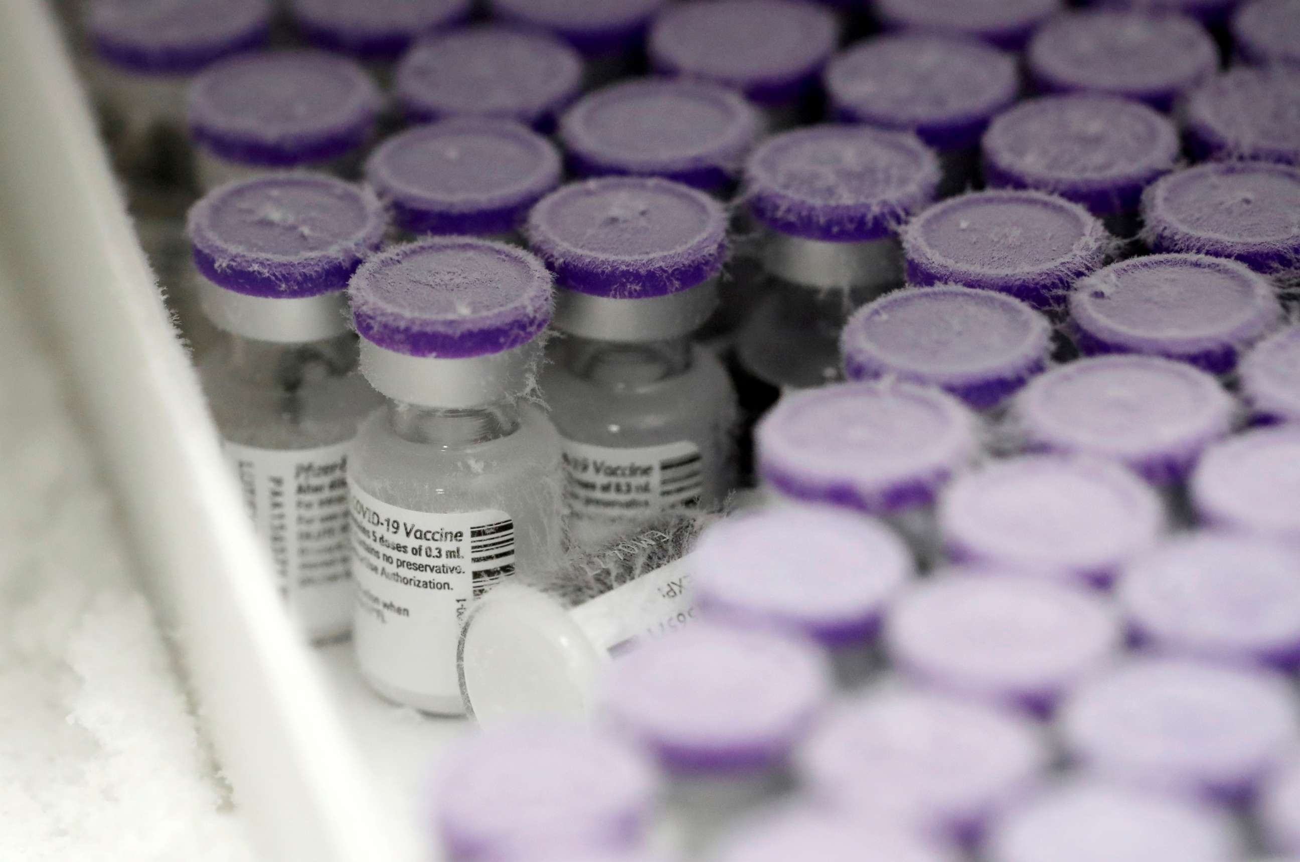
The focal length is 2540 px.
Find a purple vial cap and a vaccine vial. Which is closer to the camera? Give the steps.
Purple vial cap: at (922, 761), depth ≈ 14.9 cm
Vaccine vial: at (446, 455), depth ≈ 19.8 cm
Comparison: 14.9 < 19.8
Closer: purple vial cap
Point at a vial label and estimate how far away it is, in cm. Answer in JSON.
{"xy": [422, 589], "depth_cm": 19.8}
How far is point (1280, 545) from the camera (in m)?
0.159
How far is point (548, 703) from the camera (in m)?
0.183
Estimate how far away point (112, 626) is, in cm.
21.3
